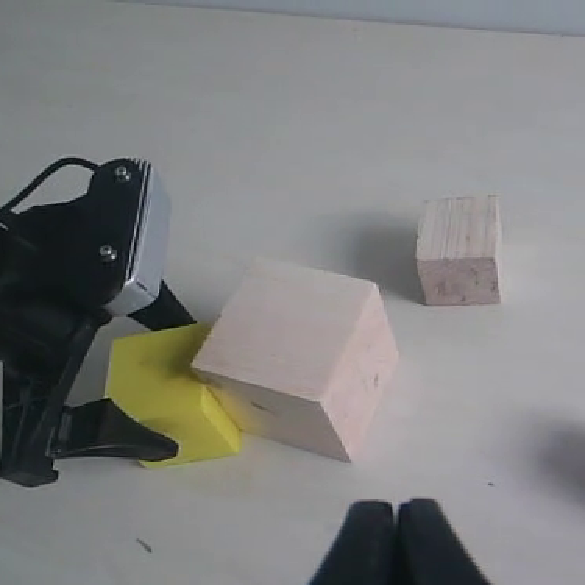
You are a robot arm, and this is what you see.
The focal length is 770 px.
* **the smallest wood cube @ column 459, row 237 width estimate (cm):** 4.9
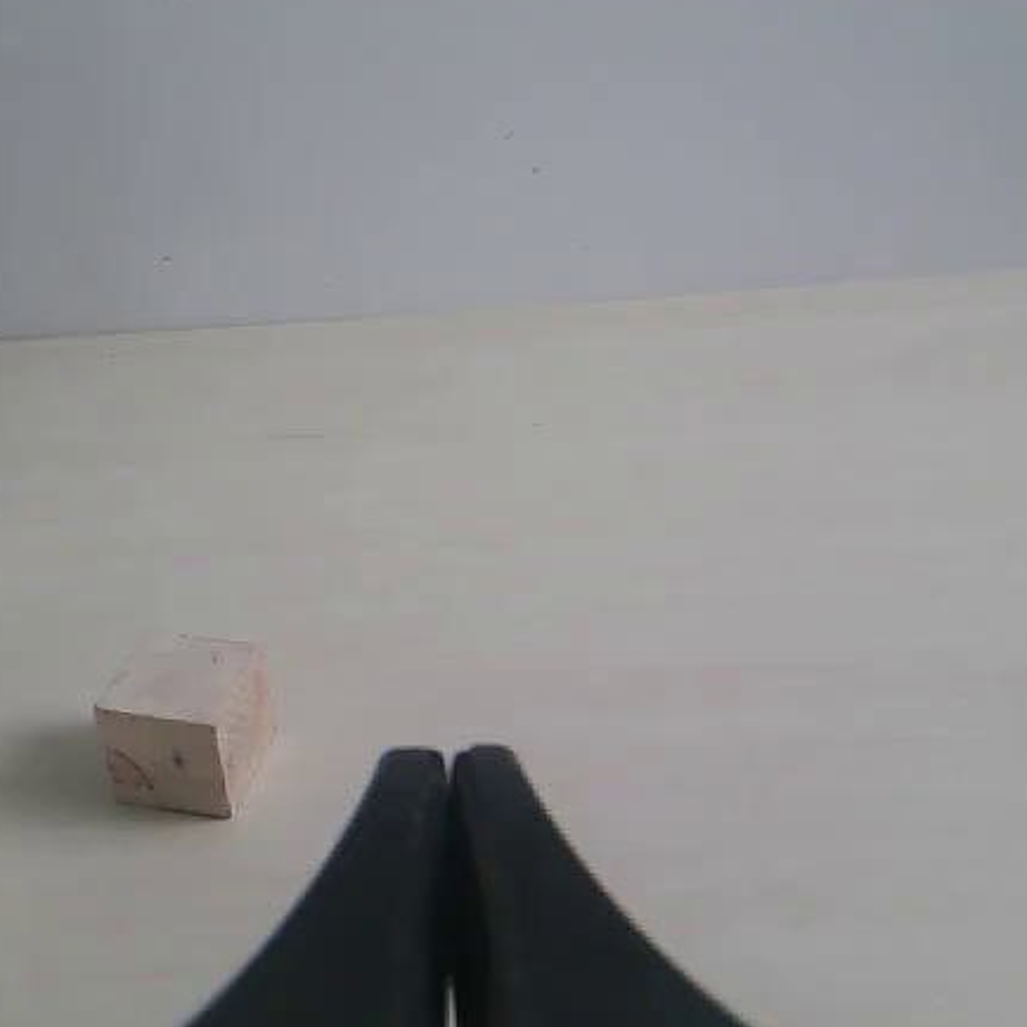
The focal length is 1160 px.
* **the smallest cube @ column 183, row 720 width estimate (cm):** 5.9
